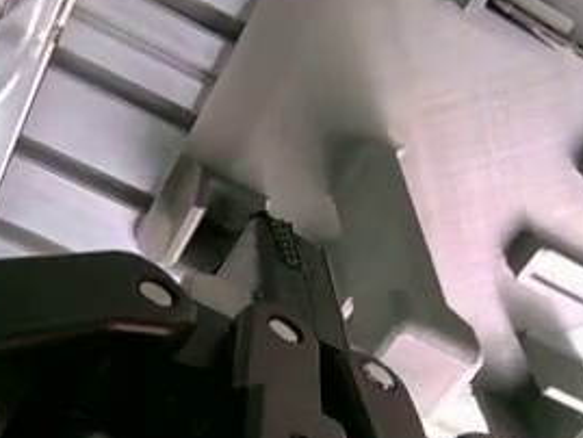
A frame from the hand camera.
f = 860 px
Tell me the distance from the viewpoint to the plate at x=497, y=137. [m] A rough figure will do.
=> 0.35 m.
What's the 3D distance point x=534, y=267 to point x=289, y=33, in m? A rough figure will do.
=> 0.14 m.
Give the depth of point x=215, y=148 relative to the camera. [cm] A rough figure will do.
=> 34 cm.
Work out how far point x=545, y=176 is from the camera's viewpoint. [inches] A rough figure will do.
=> 14 in.
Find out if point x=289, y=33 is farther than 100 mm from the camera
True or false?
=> True.
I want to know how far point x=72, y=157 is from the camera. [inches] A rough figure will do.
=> 14 in.
